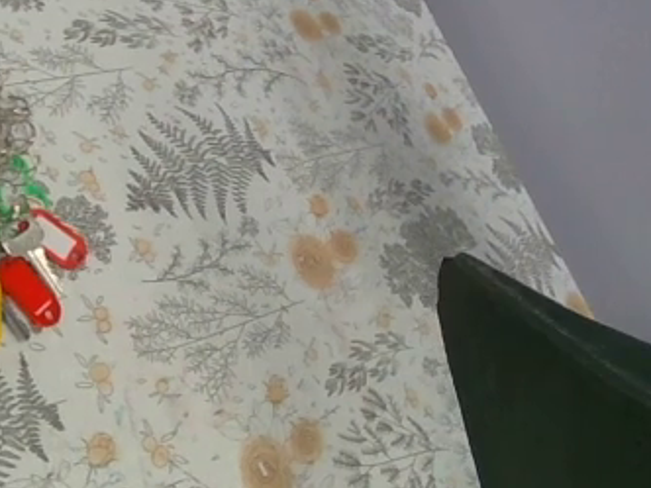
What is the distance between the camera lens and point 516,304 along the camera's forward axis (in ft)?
0.386

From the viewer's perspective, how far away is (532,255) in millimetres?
841

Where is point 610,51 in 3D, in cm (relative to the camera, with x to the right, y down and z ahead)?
(31.6, -21.6, 88.0)

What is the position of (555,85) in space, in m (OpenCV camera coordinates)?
(0.269, -0.189, 0.927)

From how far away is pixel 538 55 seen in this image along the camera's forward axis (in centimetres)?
93.4

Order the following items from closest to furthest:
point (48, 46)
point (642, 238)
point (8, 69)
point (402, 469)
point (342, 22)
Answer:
point (8, 69)
point (48, 46)
point (402, 469)
point (342, 22)
point (642, 238)

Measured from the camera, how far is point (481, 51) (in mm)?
979

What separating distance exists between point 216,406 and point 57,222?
15.5 cm

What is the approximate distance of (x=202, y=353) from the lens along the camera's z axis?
50.6 cm

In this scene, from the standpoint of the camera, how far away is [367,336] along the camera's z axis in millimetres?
620

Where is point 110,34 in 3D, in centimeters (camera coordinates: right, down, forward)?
(-16.6, -16.3, 56.6)

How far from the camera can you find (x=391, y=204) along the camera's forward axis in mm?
714

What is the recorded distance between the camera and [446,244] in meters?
0.745

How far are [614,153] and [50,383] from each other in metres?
0.698

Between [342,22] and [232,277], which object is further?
[342,22]

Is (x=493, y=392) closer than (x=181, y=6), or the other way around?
(x=493, y=392)

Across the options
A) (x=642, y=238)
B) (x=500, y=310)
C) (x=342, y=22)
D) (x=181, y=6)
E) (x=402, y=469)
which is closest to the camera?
(x=500, y=310)

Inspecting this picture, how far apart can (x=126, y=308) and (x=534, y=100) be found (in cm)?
63.6

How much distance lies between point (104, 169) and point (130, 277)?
0.079 meters

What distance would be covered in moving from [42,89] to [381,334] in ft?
1.064

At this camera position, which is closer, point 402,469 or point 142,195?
point 142,195

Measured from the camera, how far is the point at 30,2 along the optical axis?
0.525 meters

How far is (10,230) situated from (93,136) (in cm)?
10.4
